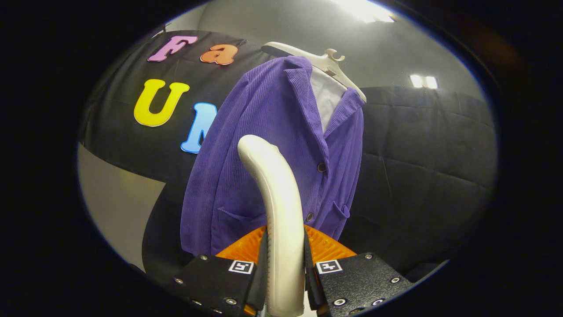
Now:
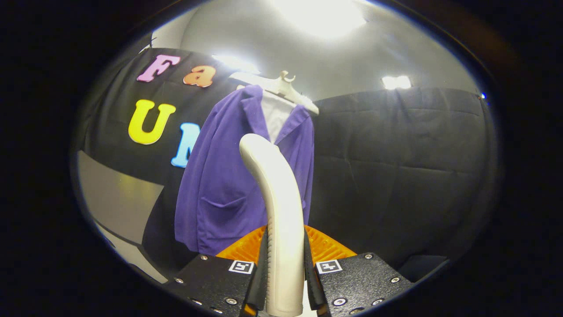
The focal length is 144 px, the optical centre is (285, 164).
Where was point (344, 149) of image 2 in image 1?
[379, 146]
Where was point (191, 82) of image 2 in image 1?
[210, 60]
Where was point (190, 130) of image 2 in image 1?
[205, 110]
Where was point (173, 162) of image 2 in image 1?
[183, 147]
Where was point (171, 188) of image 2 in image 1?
[179, 176]
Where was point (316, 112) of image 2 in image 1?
[364, 100]
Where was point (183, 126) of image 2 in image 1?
[197, 106]
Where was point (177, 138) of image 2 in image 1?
[189, 119]
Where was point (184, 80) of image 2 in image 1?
[202, 58]
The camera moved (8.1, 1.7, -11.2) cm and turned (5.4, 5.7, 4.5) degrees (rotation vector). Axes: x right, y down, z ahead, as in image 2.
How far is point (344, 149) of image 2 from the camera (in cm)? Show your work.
Same point in image 1: (379, 146)
Lens distortion: too large to triangulate
Estimated depth ~ 86.1 cm
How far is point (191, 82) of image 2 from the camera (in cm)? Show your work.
Same point in image 1: (210, 60)
Lens distortion: too large to triangulate
Estimated depth ~ 66.4 cm
